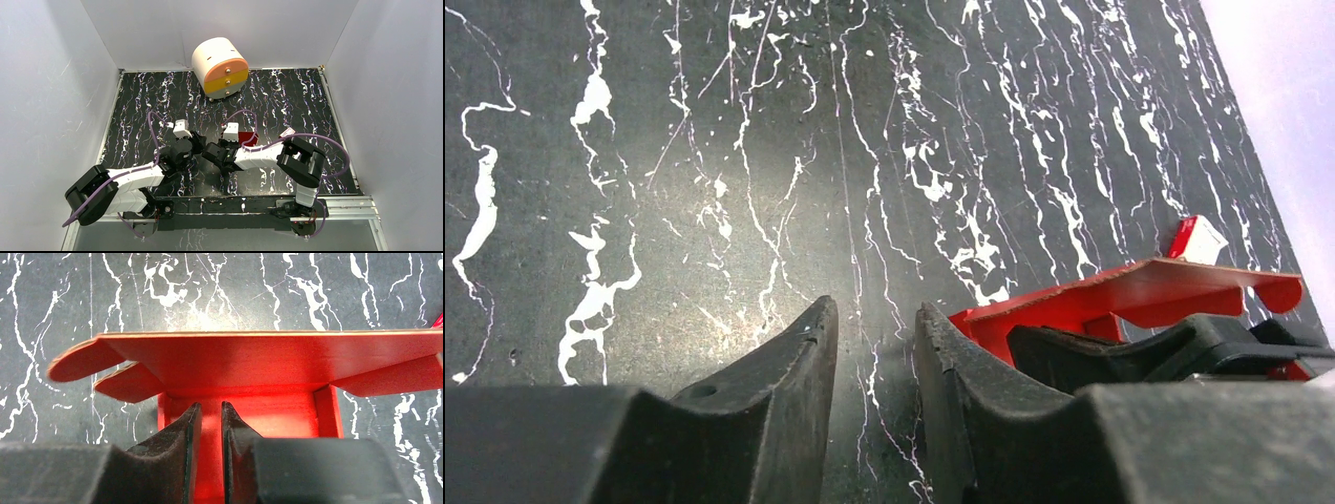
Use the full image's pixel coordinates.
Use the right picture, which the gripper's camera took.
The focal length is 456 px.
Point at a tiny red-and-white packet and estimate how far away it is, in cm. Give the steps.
Location: (1196, 241)
Edge pixels: (1176, 232), (1219, 252)
Size in the image = sqrt((1219 - 1176)^2 + (252 - 232)^2) = 47 px
True size ≈ 4.5 cm
Depth = focal length * true size / size in the image = 456 * 4.5 / 47 = 43.7 cm
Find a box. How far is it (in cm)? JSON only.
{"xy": [1159, 288], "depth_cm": 21.5}
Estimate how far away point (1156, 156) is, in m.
0.448
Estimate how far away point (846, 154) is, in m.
0.269
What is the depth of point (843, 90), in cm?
28.2
